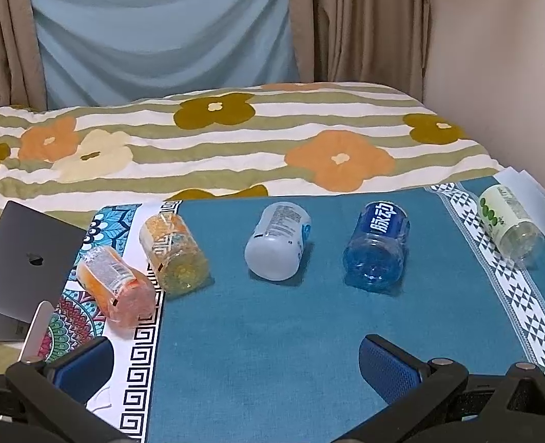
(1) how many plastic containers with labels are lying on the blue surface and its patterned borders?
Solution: There are five of them.
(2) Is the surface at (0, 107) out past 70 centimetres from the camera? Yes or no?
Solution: yes
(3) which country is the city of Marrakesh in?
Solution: Morocco
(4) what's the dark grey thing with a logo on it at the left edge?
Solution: a laptop
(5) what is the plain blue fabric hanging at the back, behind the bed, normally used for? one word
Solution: Curtain
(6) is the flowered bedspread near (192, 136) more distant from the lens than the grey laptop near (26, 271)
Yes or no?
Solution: yes
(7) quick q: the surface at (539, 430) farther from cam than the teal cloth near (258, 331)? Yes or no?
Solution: no
